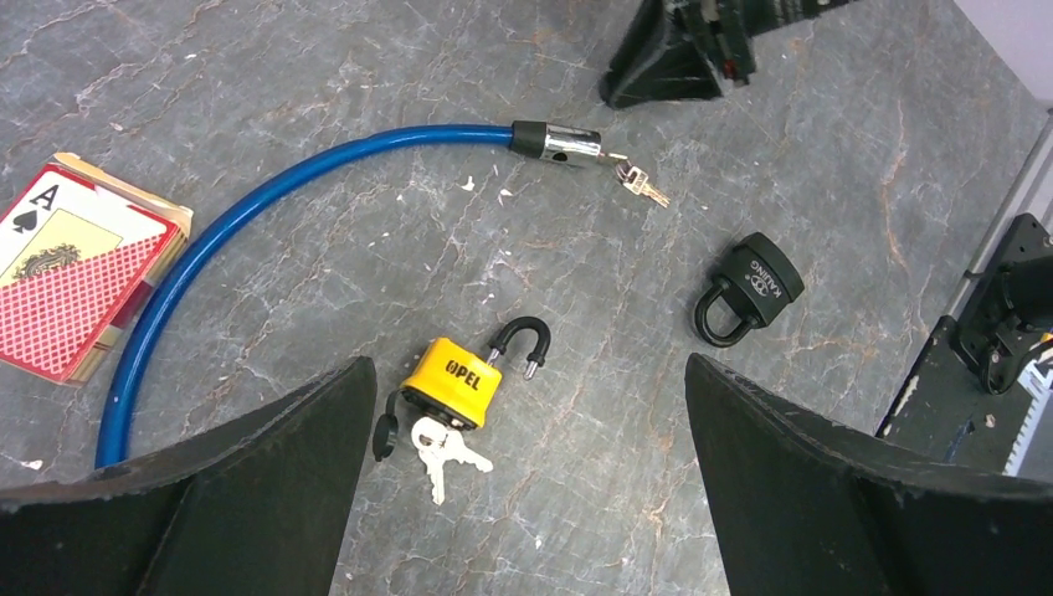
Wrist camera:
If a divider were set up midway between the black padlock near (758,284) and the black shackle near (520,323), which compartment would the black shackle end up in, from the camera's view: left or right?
Left
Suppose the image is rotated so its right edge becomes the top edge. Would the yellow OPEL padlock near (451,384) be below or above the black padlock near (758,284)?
Below
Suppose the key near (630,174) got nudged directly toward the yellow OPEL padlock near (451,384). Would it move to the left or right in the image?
Left
